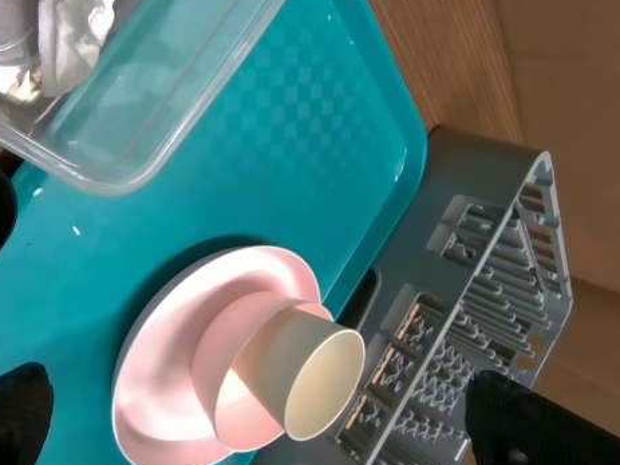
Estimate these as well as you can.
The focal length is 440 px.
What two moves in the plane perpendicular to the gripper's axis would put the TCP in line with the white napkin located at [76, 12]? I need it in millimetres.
70 mm left; 75 mm up.
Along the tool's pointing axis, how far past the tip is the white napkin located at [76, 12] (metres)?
0.12 m.
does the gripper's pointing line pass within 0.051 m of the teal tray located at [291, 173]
Yes.
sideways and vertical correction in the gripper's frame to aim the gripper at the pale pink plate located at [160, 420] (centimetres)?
7 cm left; 19 cm down.
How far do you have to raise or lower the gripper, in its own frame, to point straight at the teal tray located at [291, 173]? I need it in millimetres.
33 mm down.
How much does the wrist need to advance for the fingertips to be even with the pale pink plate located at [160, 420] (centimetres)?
15 cm.
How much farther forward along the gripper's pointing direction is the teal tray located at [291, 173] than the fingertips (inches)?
10 in.
